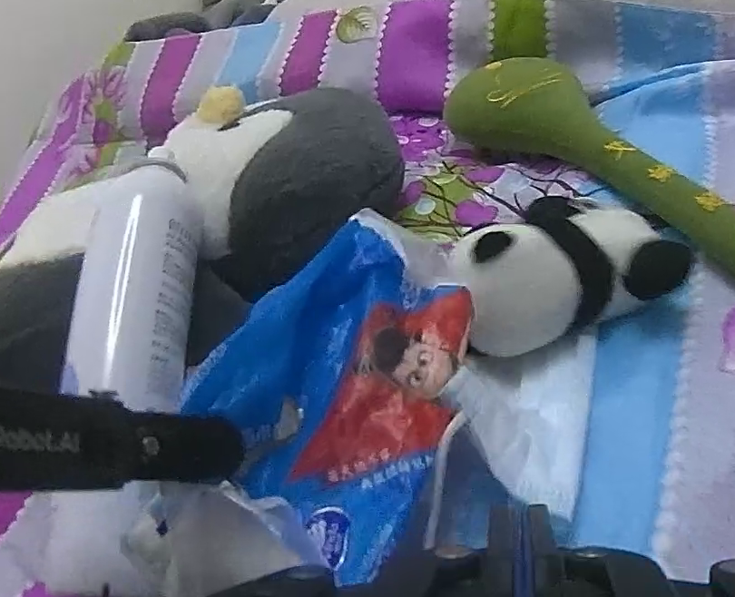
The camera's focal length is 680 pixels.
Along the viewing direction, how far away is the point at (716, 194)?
334 millimeters
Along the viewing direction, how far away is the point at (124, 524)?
248 millimeters
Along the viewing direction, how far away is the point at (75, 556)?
240 millimeters
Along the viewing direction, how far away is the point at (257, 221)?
352 millimeters
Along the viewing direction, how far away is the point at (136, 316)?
295 millimeters
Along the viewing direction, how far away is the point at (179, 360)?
306 millimeters
